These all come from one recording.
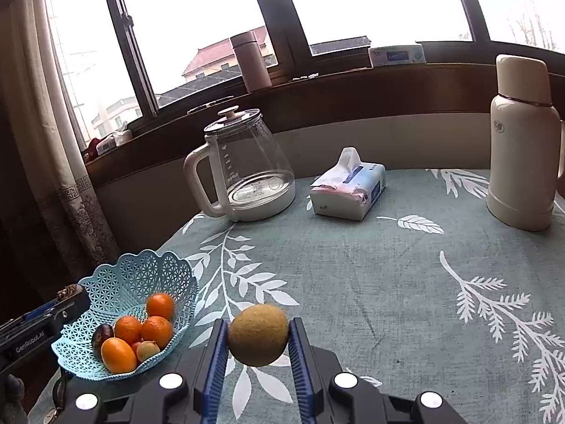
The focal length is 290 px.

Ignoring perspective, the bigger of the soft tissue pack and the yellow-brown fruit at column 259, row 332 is the soft tissue pack.
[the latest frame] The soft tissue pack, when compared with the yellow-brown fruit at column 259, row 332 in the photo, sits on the right.
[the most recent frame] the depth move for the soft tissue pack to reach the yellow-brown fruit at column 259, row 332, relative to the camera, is closer
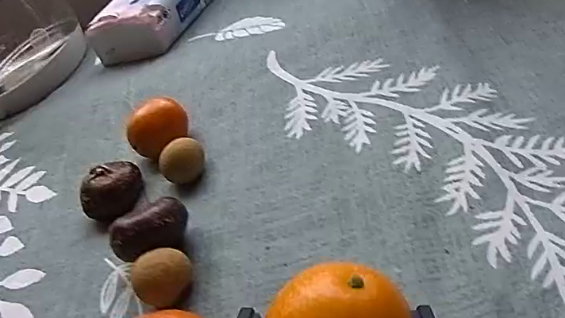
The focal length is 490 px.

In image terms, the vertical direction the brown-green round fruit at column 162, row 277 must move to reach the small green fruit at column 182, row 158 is up.
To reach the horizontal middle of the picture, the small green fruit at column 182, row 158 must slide right.
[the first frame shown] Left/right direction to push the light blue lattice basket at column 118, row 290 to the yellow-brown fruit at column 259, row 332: right.
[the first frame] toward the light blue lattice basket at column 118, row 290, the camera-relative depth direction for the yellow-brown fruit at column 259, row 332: farther
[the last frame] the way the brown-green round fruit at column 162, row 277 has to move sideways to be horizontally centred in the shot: right.
